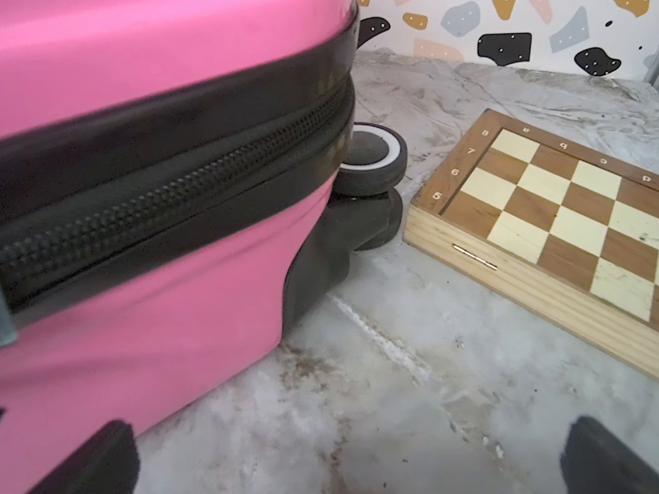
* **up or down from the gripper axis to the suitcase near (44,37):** up
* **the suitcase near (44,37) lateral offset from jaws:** left by 5.5 cm
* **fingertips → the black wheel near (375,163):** 15.0 cm
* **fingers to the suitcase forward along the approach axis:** 1.7 cm
